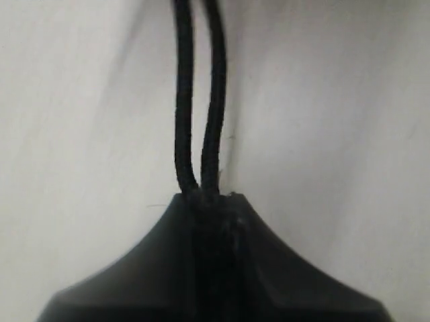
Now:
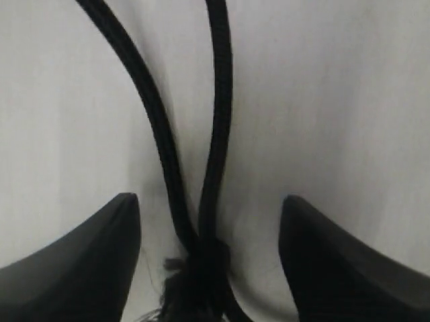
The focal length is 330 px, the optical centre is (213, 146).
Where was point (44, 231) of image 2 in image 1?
out of view
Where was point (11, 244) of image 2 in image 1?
out of view
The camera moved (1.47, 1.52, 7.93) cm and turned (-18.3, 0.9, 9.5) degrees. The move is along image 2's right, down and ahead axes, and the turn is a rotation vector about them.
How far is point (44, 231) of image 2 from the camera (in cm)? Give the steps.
Match in image 1: out of view, so can't triangulate
Depth ≈ 15.8 cm
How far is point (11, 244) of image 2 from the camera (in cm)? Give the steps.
Match in image 1: out of view, so can't triangulate
Depth ≈ 16.1 cm
